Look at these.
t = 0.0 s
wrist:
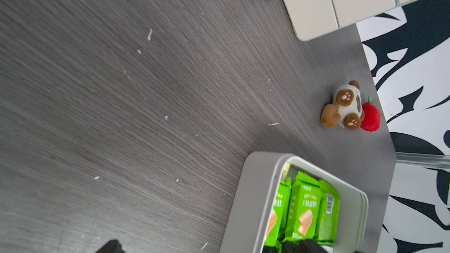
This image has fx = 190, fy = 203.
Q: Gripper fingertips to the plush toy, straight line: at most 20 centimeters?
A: nope
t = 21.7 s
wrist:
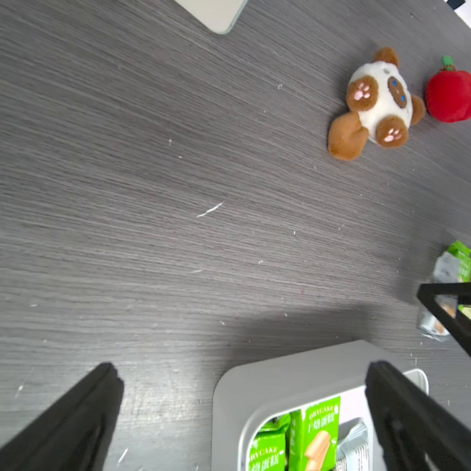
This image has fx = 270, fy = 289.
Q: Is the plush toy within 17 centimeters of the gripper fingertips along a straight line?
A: nope
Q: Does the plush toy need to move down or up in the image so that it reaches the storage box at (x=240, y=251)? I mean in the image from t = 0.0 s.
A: down
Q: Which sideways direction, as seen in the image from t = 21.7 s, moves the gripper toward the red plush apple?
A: right
